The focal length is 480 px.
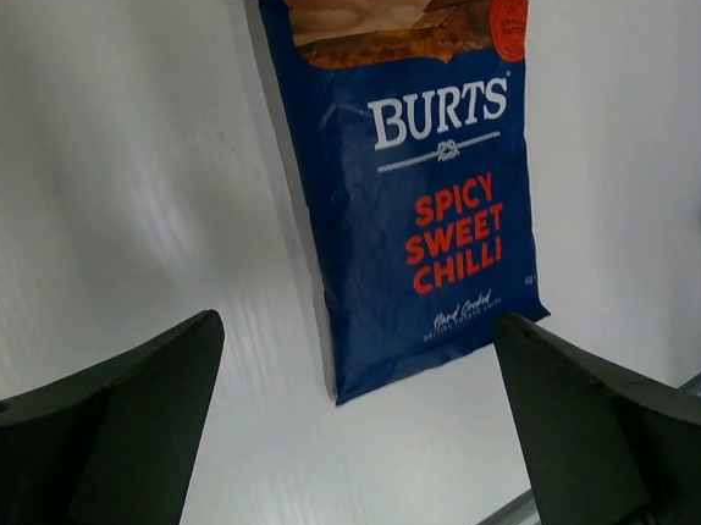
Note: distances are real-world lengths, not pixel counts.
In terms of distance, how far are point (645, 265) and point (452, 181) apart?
0.213m

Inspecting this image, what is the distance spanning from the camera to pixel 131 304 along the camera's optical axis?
0.596 ft

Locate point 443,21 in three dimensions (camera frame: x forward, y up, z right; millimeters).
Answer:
(190, 98, 38)

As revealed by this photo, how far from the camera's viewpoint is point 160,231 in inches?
7.15

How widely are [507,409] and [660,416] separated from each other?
0.243 meters

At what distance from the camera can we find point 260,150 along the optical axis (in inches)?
7.60

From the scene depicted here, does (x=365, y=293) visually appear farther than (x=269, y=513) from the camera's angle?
No

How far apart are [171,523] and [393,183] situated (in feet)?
0.453

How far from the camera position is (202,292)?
0.193 metres

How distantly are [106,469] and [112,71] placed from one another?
136 mm

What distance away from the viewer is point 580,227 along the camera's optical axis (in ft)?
0.962

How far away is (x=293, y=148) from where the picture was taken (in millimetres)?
188

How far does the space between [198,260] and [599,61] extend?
0.252m

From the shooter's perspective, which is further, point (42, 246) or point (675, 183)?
point (675, 183)

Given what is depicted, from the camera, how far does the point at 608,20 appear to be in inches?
10.66

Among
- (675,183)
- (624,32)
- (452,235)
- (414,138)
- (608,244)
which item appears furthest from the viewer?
(675,183)

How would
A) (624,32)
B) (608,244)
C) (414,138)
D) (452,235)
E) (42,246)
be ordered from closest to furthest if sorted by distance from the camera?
1. (42,246)
2. (414,138)
3. (452,235)
4. (624,32)
5. (608,244)

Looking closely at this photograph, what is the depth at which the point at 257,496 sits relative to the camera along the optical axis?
223 mm

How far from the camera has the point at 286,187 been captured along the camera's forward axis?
0.660ft

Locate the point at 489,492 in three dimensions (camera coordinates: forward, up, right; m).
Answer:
(0.302, -0.148, 0.089)

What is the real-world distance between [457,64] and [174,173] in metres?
0.123

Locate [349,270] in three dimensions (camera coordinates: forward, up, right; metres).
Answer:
(0.199, -0.003, 0.000)

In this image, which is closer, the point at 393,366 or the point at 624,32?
the point at 393,366
